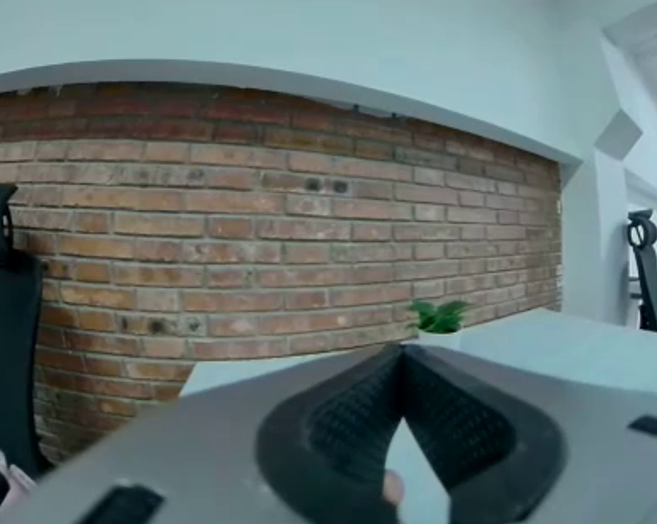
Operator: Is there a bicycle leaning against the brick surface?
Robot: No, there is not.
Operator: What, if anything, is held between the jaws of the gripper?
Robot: Nothing appears to be held.
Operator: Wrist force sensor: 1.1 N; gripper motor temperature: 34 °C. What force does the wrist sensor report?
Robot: 1.1 N.
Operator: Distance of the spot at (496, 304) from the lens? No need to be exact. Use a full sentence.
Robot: Relative to the camera, the spot at (496, 304) sits at a depth of 81 centimetres.
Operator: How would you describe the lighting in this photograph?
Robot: Bright and fairly even.
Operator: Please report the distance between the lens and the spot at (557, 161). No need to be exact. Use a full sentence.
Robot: From where the picture was taken, the spot at (557, 161) is about 84 centimetres away.
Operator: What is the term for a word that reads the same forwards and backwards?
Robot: Such a word is called a palindrome.
